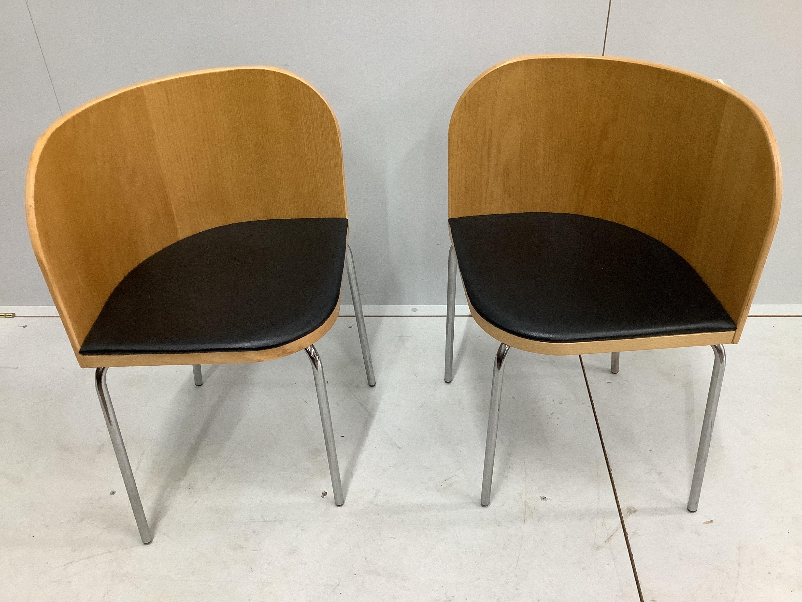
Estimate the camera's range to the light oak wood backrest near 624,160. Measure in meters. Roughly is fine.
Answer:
around 1.3 m
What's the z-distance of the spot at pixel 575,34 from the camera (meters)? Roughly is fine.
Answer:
around 1.4 m
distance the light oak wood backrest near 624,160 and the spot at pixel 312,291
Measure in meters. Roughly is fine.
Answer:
around 0.6 m
